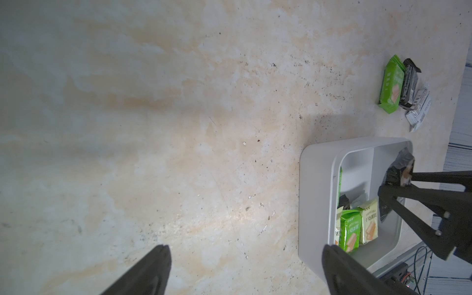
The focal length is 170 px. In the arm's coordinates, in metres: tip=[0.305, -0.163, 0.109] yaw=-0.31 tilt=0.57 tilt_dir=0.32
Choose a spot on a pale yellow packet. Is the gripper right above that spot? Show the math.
Pale yellow packet: at (367, 209)
Going straight down, the gripper lands at: (198, 188)
Error right in the image ≈ 0.270 m
Error up in the image ≈ -0.067 m
Image right, in the arm's axes = (cos(yaw), sin(yaw)) = (cos(-0.31), sin(-0.31)) = (0.952, -0.305)
Image up, in the arm's axes = (-sin(yaw), cos(yaw)) = (0.305, 0.952)
Move = error right × image right + error up × image up = 0.270 × (0.952, -0.305) + (-0.067) × (0.305, 0.952) = (0.237, -0.146) m
Goal = tip + move = (0.305, -0.163) + (0.237, -0.146) = (0.542, -0.309) m
Length of the move = √(0.237² + (-0.146)²) = 0.278 m
Lined up (within 0.02 m)? 0.278 ≥ 0.02, so no
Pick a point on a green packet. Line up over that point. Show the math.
Green packet: at (395, 69)
Going straight down, the gripper lands at: (198, 188)
Error right in the image ≈ 0.335 m
Error up in the image ≈ 0.151 m
Image right, in the arm's axes = (cos(yaw), sin(yaw)) = (cos(-0.31), sin(-0.31)) = (0.952, -0.305)
Image up, in the arm's axes = (-sin(yaw), cos(yaw)) = (0.305, 0.952)
Move = error right × image right + error up × image up = 0.335 × (0.952, -0.305) + 0.151 × (0.305, 0.952) = (0.365, 0.042) m
Goal = tip + move = (0.305, -0.163) + (0.365, 0.042) = (0.670, -0.121) m
Length of the move = √(0.365² + 0.042²) = 0.367 m
Lined up before moving (within 0.02 m)? 0.367 ≥ 0.02, so no
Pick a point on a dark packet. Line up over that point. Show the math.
Dark packet: at (399, 174)
Going straight down, the gripper lands at: (198, 188)
Error right in the image ≈ 0.230 m
Error up in the image ≈ 0.006 m
Image right, in the arm's axes = (cos(yaw), sin(yaw)) = (cos(-0.31), sin(-0.31)) = (0.952, -0.305)
Image up, in the arm's axes = (-sin(yaw), cos(yaw)) = (0.305, 0.952)
Move = error right × image right + error up × image up = 0.230 × (0.952, -0.305) + 0.006 × (0.305, 0.952) = (0.221, -0.064) m
Goal = tip + move = (0.305, -0.163) + (0.221, -0.064) = (0.526, -0.227) m
Length of the move = √(0.221² + (-0.064)²) = 0.230 m
Lined up before moving (within 0.02 m)? 0.230 ≥ 0.02, so no
